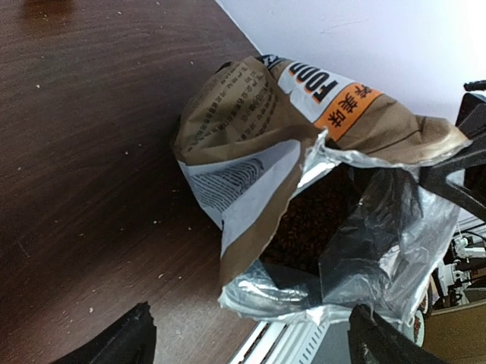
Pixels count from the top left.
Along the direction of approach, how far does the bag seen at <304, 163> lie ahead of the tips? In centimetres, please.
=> 4.4 centimetres.
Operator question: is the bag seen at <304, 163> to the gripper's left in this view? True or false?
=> False.
